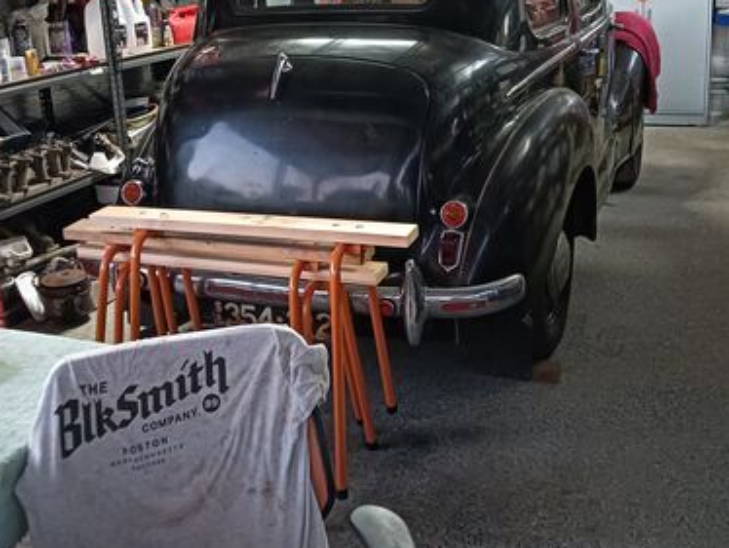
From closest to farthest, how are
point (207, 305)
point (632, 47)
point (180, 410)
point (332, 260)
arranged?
point (180, 410)
point (332, 260)
point (207, 305)
point (632, 47)

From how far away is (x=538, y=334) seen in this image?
11.6 feet

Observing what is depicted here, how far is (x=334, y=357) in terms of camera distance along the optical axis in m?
2.74

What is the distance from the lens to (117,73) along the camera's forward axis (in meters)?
4.91

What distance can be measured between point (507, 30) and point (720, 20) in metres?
5.13

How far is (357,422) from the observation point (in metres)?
3.40

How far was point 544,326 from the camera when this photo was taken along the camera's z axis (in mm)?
3523

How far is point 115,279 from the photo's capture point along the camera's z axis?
335 cm

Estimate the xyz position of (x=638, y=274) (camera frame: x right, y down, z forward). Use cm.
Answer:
(131, 0, 465)

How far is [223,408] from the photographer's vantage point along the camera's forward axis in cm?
166

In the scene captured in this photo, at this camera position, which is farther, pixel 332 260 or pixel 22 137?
pixel 22 137

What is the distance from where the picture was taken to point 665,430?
10.7 ft

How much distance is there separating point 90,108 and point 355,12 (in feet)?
8.08

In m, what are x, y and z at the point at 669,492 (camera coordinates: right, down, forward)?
(0.90, 0.64, 2.91)

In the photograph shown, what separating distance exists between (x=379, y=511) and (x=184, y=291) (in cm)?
176

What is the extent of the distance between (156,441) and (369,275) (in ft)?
3.72

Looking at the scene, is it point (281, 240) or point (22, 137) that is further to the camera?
point (22, 137)

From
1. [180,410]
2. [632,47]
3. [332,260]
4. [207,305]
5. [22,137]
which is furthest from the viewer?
[632,47]

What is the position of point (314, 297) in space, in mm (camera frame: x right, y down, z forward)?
(-154, 71, 2994)

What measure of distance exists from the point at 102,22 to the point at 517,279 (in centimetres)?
285

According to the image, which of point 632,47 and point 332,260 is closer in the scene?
point 332,260

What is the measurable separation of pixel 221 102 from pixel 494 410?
1.44 metres

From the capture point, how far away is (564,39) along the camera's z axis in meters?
3.95
